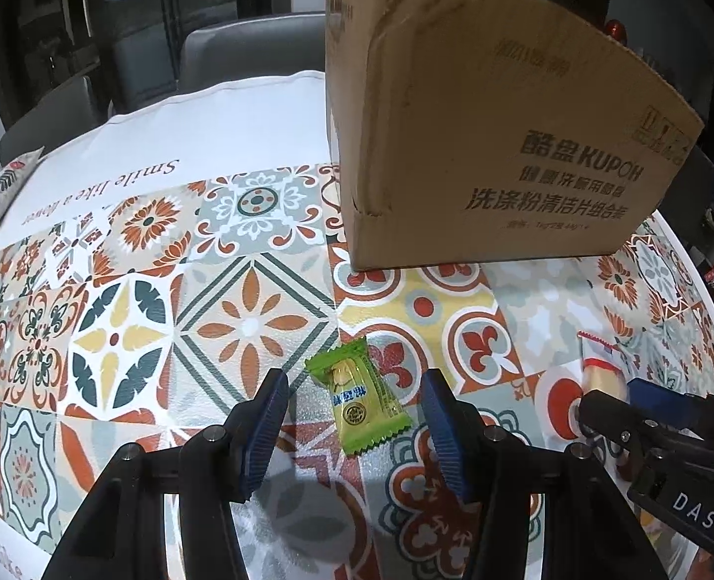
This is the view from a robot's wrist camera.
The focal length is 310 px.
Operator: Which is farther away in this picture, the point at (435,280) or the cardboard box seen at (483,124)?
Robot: The point at (435,280)
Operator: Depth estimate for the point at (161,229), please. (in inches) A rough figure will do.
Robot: Around 7in
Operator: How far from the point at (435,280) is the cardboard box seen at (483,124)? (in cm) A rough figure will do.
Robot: Around 9cm
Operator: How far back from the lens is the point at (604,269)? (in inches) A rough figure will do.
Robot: Around 7in
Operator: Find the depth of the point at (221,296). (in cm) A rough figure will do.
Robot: Around 16cm
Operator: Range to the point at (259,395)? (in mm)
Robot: Around 102mm
